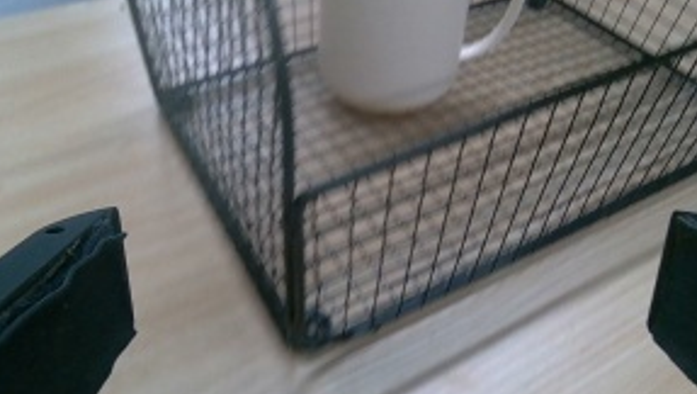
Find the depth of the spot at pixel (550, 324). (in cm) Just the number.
23.0
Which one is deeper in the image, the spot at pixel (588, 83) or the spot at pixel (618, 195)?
spot at pixel (618, 195)
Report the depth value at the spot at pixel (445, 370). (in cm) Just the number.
21.4
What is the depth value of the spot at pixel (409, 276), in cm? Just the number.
23.9
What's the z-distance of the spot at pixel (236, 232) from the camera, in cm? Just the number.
25.2
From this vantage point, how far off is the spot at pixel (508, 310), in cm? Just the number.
23.5
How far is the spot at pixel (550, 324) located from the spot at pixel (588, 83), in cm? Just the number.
10.6
